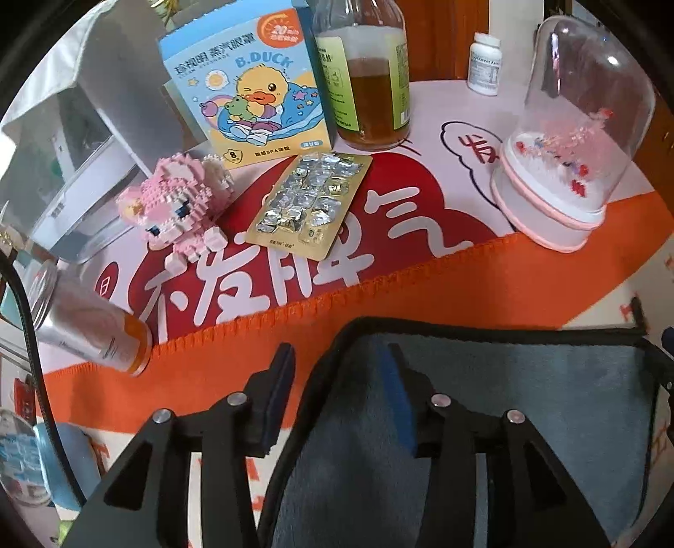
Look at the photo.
Input: What's the distance from my viewpoint to the amber bottle seen at column 367, row 84 in cm? Answer in a sentence.
Output: From the lens, the amber bottle seen at column 367, row 84 is about 15.6 cm away.
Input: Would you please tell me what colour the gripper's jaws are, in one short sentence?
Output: The gripper's jaws are black.
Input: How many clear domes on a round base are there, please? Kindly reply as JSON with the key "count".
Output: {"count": 1}
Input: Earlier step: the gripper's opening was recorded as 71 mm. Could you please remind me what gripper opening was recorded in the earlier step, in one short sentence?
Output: The recorded gripper opening was 71 mm.
Input: What's the range from the camera to the duck box seen at column 249, row 84 in cm? Answer in a sentence.
Output: The duck box seen at column 249, row 84 lies at roughly 15.9 cm from the camera.
Input: What's the straight distance from the amber bottle seen at column 367, row 84 over to the spot at pixel column 490, row 226 in cm? Answer in a sentence.
Output: The distance of the amber bottle seen at column 367, row 84 from the spot at pixel column 490, row 226 is about 14.5 cm.
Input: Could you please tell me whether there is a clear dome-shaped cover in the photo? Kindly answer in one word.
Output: Yes
